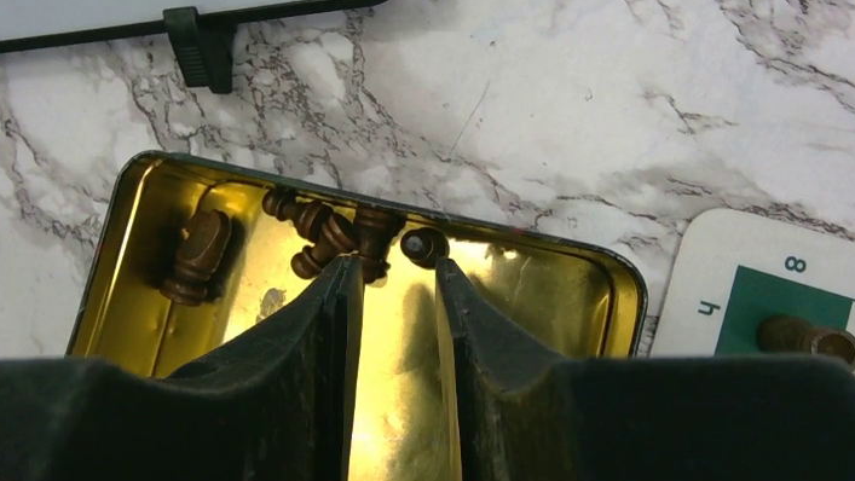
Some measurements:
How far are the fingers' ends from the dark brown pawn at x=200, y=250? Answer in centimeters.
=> about 9.6 centimeters
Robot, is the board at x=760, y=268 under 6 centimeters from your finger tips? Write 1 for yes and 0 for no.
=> 0
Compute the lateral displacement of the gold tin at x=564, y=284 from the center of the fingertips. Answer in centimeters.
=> right 6.0 centimeters
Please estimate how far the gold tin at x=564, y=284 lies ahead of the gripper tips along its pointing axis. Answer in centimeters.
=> about 2.0 centimeters
